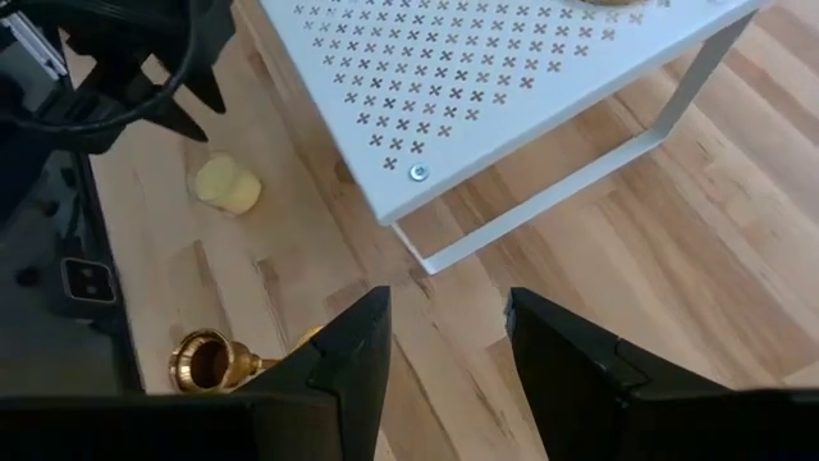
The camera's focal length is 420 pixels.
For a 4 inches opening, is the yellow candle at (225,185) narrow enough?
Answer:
yes
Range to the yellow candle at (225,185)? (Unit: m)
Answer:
0.369 meters
